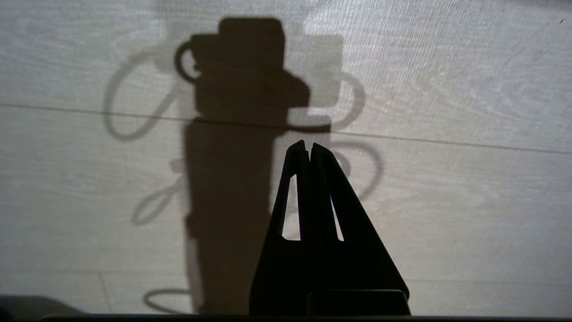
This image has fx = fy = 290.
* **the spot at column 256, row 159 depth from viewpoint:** 255 mm.
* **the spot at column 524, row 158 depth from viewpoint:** 277 mm.
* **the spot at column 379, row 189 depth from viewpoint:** 283 mm.
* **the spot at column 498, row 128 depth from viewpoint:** 257 mm.
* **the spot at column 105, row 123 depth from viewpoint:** 227 mm.
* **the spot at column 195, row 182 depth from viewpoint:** 263 mm.
